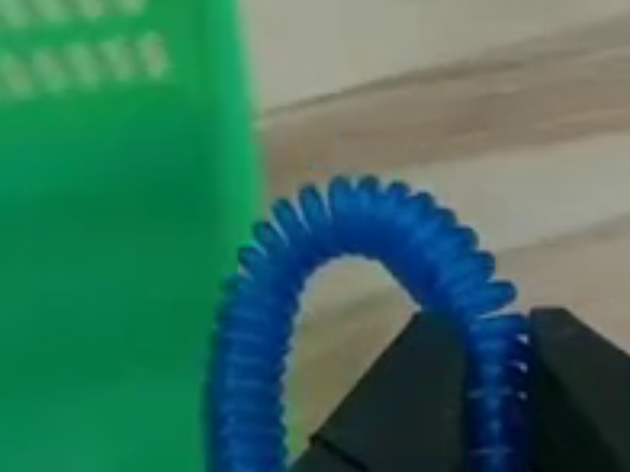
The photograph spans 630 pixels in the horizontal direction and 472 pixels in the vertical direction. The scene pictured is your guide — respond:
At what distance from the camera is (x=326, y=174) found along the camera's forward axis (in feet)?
0.73

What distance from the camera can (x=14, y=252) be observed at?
223 millimetres

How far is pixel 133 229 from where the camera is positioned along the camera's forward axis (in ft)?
0.73

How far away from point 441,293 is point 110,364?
0.12m

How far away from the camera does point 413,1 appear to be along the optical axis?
0.23 metres

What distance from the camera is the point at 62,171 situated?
0.737 ft

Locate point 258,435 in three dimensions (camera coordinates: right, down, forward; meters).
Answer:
(-0.006, 0.023, 0.125)

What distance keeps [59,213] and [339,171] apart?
0.06 metres

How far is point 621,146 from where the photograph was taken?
22.2cm

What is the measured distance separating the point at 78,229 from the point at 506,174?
3.58 inches

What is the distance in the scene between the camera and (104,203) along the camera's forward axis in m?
0.22

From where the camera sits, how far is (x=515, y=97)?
225 millimetres

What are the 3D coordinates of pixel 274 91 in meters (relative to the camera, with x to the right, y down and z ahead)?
(-0.008, -0.032, 0.228)

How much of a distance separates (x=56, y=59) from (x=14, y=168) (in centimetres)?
2.8

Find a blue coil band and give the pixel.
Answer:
[326, 236]
